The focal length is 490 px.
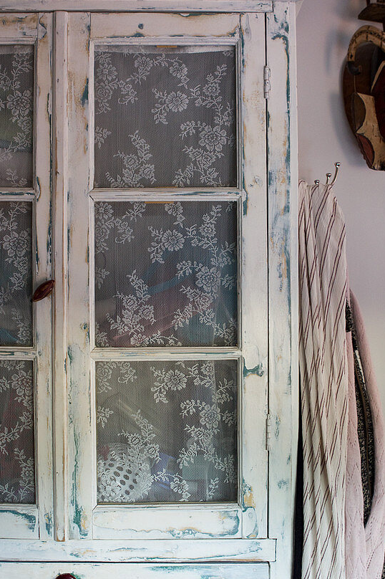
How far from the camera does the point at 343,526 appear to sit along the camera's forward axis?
1038 mm

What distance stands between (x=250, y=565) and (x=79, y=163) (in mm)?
893

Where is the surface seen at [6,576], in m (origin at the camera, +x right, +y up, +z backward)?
(-0.38, -0.59, -1.03)

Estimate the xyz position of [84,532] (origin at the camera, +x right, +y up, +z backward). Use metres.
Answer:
(-0.22, -0.50, -1.02)

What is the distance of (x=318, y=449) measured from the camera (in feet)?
3.34

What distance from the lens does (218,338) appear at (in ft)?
3.36

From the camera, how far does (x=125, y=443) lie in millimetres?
1026

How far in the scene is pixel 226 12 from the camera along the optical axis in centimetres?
101

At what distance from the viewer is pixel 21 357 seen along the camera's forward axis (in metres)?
1.01

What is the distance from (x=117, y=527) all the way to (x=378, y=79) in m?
1.18

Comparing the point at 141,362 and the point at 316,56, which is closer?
the point at 141,362

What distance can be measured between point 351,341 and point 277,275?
0.93 ft

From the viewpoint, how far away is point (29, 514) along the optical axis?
1018 millimetres

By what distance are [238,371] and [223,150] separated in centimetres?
46

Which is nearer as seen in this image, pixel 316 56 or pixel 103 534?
pixel 103 534

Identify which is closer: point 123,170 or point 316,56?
point 123,170

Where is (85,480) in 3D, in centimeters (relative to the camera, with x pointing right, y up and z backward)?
(-22, -39, -101)

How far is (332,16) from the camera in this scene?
1.28 m

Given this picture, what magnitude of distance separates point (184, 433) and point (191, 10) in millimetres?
870

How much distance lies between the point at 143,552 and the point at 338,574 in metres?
0.40

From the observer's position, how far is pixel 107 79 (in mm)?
1024
